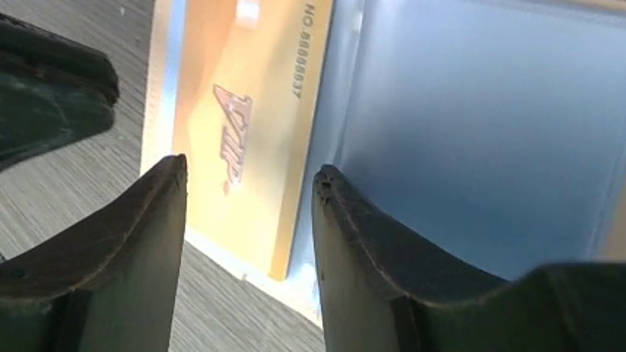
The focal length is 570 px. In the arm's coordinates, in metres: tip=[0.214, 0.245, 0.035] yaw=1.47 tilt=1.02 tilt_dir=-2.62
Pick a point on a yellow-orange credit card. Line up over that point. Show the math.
Yellow-orange credit card: pixel (257, 27)
Spot straight below the gripper: (289, 162)
Offset right in the image ≈ -0.012 m
Offset up in the image ≈ 0.037 m
Image right, in the arm's axes = (cos(yaw), sin(yaw)) = (cos(1.47), sin(1.47)) = (0.101, 0.995)
Image up, in the arm's axes = (-sin(yaw), cos(yaw)) = (-0.995, 0.101)
Move = offset right · image right + offset up · image up = -0.012 · (0.101, 0.995) + 0.037 · (-0.995, 0.101) = (-0.038, -0.008) m
Goal = tip + move = (0.214, 0.245) + (-0.038, -0.008) = (0.176, 0.237) m
Distance to move = √((-0.038)² + (-0.008)²) = 0.039 m
Lined up to begin with (within 0.02 m)? 0.039 ≥ 0.02, so no
